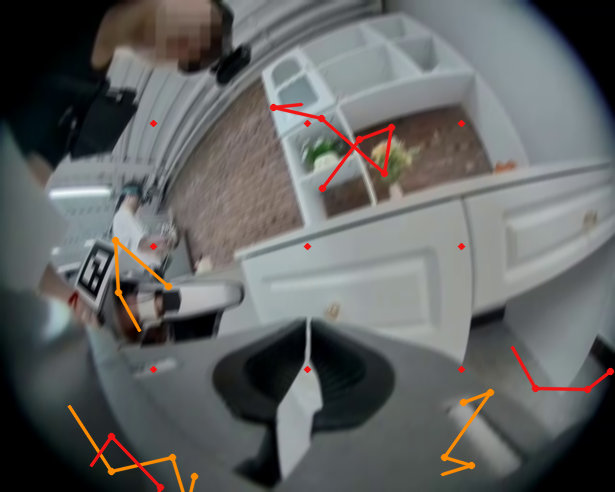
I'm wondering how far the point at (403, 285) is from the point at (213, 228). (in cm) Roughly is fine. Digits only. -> 179
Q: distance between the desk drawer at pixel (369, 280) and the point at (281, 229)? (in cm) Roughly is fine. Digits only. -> 94
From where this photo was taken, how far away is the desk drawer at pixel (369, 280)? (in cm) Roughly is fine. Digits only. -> 18
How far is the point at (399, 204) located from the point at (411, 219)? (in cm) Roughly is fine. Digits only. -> 2
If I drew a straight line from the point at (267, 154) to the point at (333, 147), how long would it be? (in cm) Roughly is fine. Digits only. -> 70
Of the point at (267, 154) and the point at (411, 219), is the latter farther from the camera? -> no
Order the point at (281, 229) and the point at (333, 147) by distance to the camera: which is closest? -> point at (333, 147)
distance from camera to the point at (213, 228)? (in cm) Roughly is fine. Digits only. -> 147
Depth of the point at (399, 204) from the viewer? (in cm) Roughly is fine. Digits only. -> 15
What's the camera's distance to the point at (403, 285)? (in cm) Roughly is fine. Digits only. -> 16
